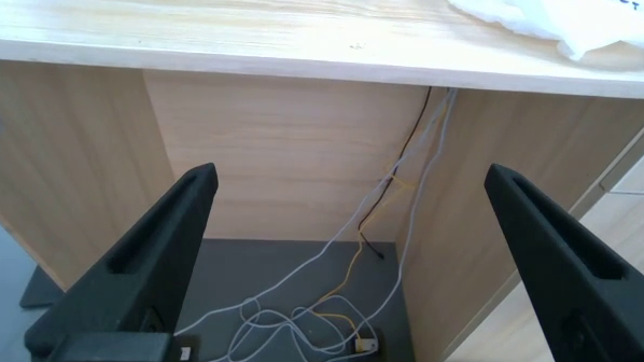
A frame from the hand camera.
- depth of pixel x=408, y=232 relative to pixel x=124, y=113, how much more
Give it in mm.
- I'd say 374 millimetres.
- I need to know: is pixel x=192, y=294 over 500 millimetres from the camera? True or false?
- true
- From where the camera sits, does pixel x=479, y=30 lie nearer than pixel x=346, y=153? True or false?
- true
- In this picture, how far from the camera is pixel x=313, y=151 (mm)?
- Around 984 millimetres.
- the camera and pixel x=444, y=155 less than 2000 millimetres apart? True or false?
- true
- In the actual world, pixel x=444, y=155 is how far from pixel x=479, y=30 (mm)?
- Around 524 millimetres.
